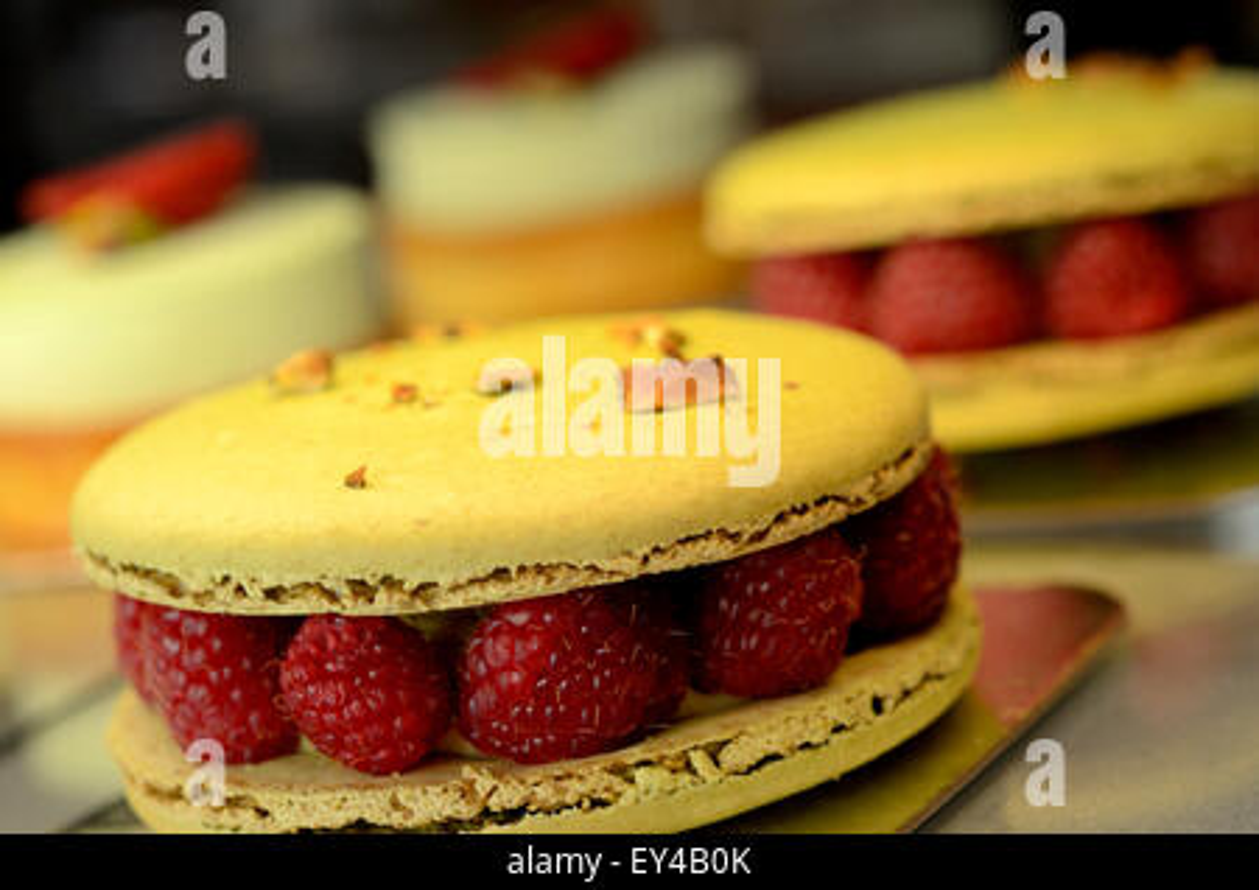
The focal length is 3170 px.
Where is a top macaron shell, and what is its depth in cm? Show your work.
Pixel: (460, 496)
Endpoints: (74, 530), (921, 421)
Span in pixels = sqrt((921 - 74)**2 + (530 - 421)**2) = 854 px
True span ~ 7.6 cm
Depth = focal length * true span / span in pixels = 3170 * 7.6 / 854 = 28.2 cm
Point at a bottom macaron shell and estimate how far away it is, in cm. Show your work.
Pixel: (588, 785)
Endpoints: (135, 810), (966, 684)
Span in pixels = sqrt((966 - 135)**2 + (810 - 684)**2) = 840 px
True span ~ 7.6 cm
Depth = focal length * true span / span in pixels = 3170 * 7.6 / 840 = 28.7 cm
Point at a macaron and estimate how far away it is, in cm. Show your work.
Pixel: (535, 580)
Endpoints: (124, 614), (955, 538)
Span in pixels = sqrt((955 - 124)**2 + (614 - 538)**2) = 834 px
True span ~ 7.5 cm
Depth = focal length * true span / span in pixels = 3170 * 7.5 / 834 = 28.5 cm
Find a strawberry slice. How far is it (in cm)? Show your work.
Pixel: (155, 177)
Endpoints: (23, 205), (255, 152)
Span in pixels = sqrt((255 - 23)**2 + (205 - 152)**2) = 238 px
True span ~ 3.6 cm
Depth = focal length * true span / span in pixels = 3170 * 3.6 / 238 = 47.9 cm
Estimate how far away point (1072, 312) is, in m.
0.375
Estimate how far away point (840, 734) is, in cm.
29.0
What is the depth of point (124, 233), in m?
0.457
